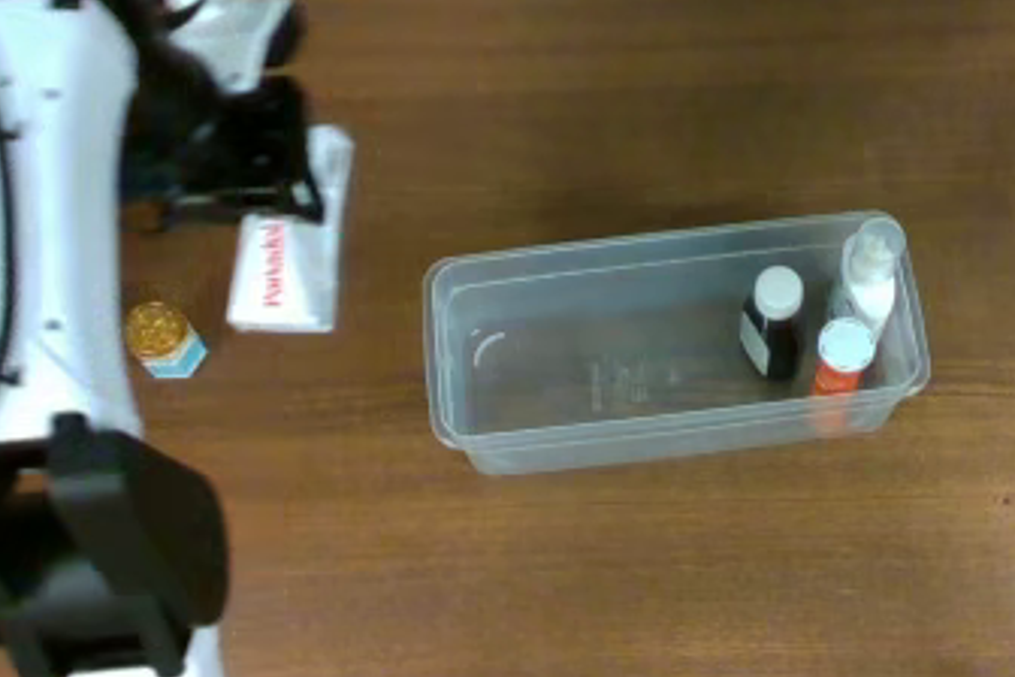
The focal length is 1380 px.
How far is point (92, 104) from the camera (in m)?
0.547
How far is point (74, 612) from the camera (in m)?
0.536
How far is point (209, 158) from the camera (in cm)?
69.6
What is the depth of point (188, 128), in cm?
67.3
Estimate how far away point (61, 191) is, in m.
0.522
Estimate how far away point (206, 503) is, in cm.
57.5
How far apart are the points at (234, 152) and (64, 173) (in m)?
0.184
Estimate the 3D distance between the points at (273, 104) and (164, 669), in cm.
30.2
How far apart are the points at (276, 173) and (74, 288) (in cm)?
20.0
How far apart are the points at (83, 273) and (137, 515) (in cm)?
9.8
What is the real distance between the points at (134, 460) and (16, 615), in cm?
9.5
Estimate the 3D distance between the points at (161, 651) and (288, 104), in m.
0.296
